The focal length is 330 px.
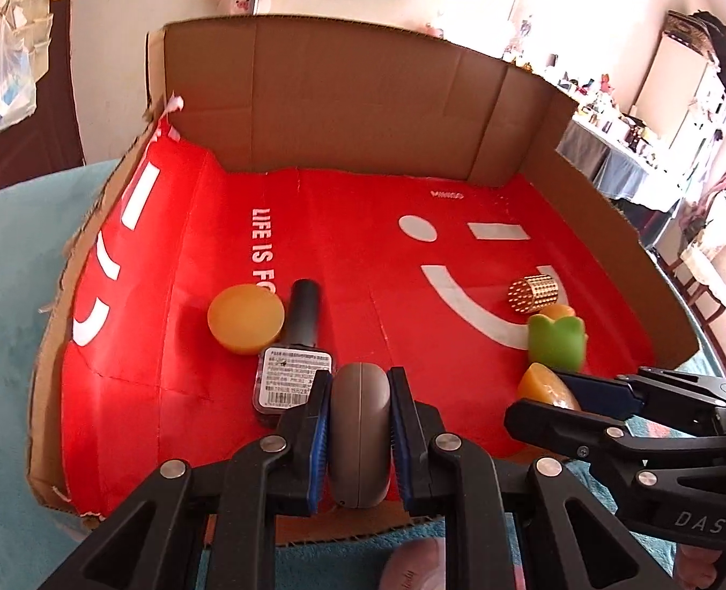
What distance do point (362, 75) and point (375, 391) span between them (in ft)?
0.76

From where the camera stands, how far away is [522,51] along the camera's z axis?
1.12 meters

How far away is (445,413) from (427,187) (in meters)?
0.22

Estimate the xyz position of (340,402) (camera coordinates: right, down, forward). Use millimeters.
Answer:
(-7, 33, 98)

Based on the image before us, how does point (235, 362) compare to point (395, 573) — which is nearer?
point (395, 573)

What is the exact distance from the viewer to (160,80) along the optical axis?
6.53 inches

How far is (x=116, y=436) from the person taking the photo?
0.308ft

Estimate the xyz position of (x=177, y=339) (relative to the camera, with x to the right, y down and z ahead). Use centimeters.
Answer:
(-8.8, 2.1, 13.8)

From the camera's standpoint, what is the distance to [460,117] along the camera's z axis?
0.26 m

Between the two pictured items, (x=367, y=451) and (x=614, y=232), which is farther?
(x=614, y=232)

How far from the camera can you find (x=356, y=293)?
7.67 inches

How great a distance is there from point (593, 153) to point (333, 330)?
1.27 meters

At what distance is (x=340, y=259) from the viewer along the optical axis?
211mm

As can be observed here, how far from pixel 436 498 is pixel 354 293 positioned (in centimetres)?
14.0

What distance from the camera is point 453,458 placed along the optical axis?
0.07 meters

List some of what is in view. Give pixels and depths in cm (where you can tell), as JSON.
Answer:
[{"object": "dark bottle", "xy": [295, 352], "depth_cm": 14.0}, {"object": "grey oval case", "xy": [359, 413], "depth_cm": 9.4}, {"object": "cardboard tray", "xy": [645, 295]}, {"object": "orange disc", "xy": [246, 318], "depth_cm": 14.9}]

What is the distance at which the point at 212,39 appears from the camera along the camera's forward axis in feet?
0.54

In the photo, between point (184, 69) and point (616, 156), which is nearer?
point (184, 69)
